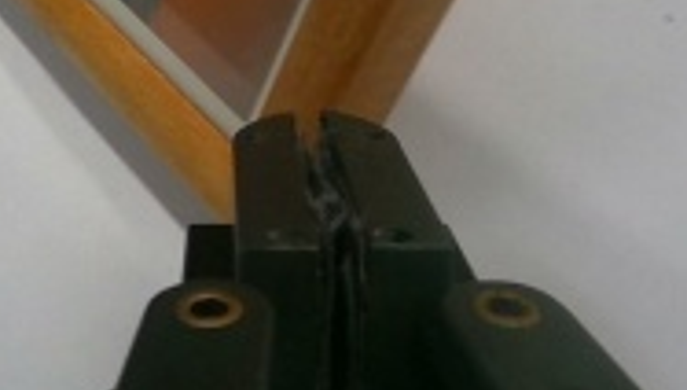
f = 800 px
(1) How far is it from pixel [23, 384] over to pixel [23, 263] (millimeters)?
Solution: 24mm or so.
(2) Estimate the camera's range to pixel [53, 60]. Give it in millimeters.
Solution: 179mm or so.
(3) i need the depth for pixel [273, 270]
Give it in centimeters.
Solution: 7.5cm from the camera.
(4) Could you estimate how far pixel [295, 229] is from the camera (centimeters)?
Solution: 7.8cm.
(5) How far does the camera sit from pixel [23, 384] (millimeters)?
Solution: It's 139mm away.
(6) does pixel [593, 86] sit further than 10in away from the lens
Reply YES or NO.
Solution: NO
